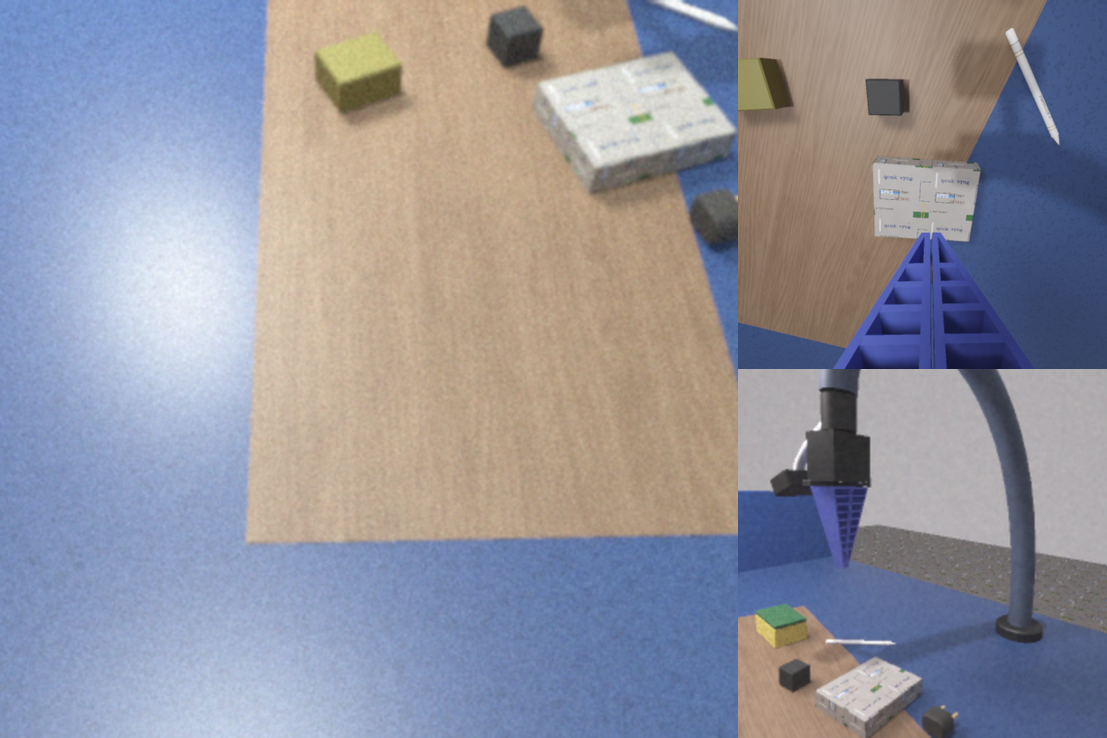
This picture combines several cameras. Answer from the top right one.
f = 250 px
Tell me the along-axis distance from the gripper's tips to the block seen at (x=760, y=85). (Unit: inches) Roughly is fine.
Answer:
6 in
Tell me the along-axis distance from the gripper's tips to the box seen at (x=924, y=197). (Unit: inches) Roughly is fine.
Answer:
6 in
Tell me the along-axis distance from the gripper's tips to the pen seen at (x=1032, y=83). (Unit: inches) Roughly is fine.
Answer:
6 in
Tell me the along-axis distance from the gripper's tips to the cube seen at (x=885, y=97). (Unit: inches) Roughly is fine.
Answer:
5 in
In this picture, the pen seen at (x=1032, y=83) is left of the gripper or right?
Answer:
Right
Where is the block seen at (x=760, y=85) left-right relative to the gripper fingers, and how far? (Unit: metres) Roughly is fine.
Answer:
Left by 0.14 m
